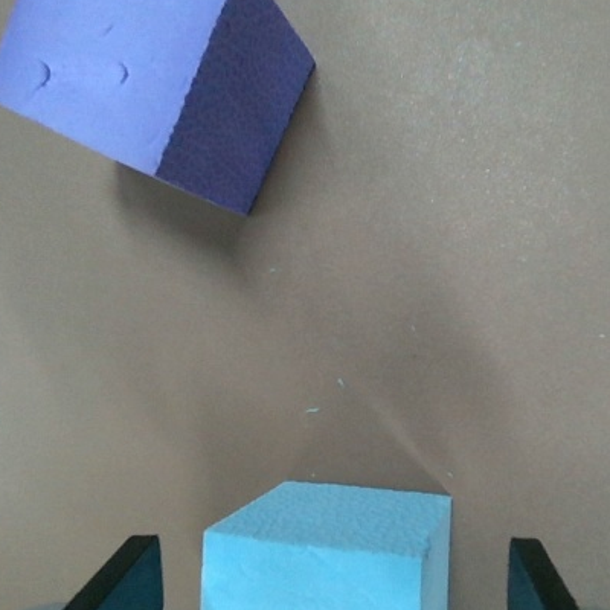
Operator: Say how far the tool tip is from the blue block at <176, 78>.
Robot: ~139mm.
